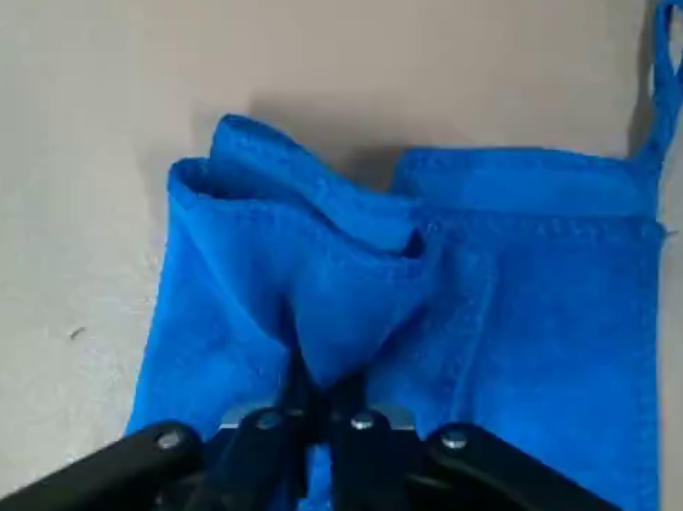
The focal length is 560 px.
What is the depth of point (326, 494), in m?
0.13
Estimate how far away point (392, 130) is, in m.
0.16
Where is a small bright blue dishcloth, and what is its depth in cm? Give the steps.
Position in the image: (490, 286)
Opposite edges: (168, 215), (660, 257)
Size in the image = sqrt((660 - 168)**2 + (257 - 215)**2) = 494 px
Real size ~ 13.8 cm
Depth = focal length * real size / size in the image = 560 * 13.8 / 494 = 15.6 cm
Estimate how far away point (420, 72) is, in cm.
15.9
